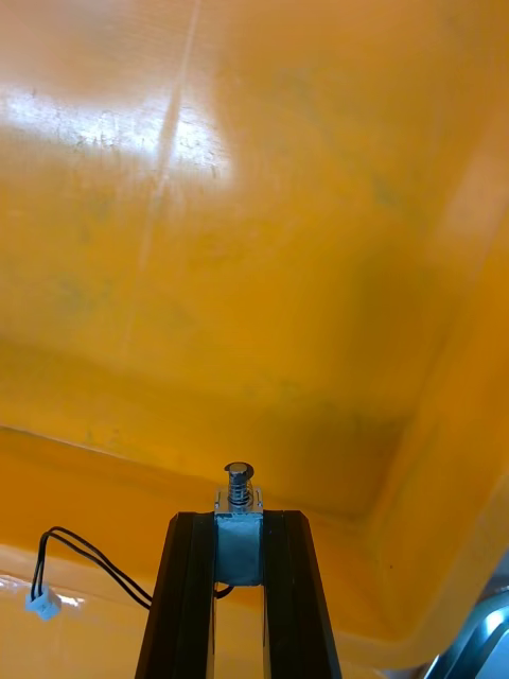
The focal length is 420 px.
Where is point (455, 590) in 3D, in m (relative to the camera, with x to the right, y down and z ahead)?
(0.083, 0.103, 0.162)

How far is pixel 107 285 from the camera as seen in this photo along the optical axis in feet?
0.655

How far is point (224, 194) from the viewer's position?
0.606 ft

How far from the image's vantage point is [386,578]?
0.197 meters

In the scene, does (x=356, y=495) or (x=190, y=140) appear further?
(x=356, y=495)

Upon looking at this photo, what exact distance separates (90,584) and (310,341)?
142mm

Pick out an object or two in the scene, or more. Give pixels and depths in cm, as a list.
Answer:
- white-plugged lead [44, 603]: 17.2 cm

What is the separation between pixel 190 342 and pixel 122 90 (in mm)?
114

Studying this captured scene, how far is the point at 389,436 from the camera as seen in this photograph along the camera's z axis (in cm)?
21.6

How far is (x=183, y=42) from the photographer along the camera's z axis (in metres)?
0.168

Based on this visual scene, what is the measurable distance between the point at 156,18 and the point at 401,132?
0.110 metres

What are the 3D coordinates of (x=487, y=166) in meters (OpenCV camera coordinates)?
(0.104, -0.070, 0.176)

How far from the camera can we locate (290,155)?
179 mm

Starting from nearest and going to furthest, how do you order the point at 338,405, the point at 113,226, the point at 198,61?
1. the point at 198,61
2. the point at 113,226
3. the point at 338,405

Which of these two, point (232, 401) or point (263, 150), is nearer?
point (263, 150)

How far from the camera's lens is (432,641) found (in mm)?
170

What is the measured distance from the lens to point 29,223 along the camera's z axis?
0.192 metres

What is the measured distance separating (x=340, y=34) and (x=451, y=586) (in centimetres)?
22.3
